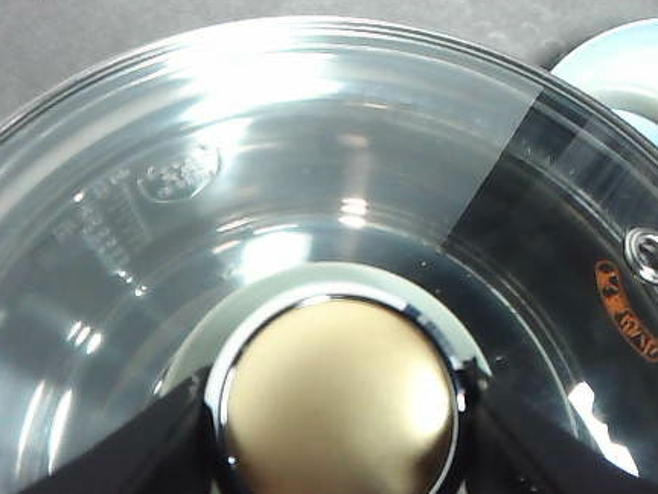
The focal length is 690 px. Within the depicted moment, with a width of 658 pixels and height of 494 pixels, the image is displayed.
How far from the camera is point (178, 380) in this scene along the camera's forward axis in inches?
5.25

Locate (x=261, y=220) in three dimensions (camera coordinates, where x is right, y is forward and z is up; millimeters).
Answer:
(-23, 239, 9)

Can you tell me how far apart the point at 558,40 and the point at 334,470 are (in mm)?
332

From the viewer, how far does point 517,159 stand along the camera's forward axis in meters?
0.211

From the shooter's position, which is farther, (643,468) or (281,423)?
(643,468)

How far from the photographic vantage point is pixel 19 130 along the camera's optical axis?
188mm

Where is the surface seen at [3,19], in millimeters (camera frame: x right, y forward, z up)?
(-171, 368, 120)

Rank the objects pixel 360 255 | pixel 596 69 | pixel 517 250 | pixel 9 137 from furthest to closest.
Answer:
1. pixel 596 69
2. pixel 360 255
3. pixel 517 250
4. pixel 9 137

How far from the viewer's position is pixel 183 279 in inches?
9.52

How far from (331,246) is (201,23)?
7.40 inches

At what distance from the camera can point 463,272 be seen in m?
0.236

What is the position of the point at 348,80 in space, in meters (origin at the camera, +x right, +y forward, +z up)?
(0.006, 0.211, 0.051)

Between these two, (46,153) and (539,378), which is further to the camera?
(539,378)

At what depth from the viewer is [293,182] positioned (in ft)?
0.759

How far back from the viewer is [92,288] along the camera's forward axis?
0.738ft

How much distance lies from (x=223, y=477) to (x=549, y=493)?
5.1cm

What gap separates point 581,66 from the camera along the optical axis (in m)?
0.353

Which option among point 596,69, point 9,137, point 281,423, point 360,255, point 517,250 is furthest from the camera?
point 596,69

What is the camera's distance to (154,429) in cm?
10.3

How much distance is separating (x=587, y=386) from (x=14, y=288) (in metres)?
0.173

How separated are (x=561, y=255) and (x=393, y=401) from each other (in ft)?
0.390

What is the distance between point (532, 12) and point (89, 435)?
1.024 feet

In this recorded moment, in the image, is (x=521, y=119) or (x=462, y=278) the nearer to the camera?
(x=521, y=119)
